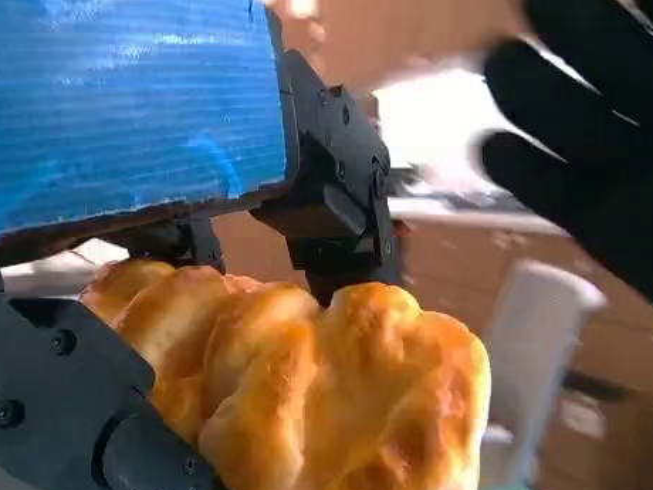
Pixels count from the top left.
Point column 425, row 212 is how far from point column 633, row 436, in metres? A rough figure will do.
1.3
Tell me which of point column 408, row 166 and point column 425, row 212 sits nearer to the lens.
point column 425, row 212
Give me the depth of point column 389, row 77. Answer in metres. A rough figure will do.
2.9
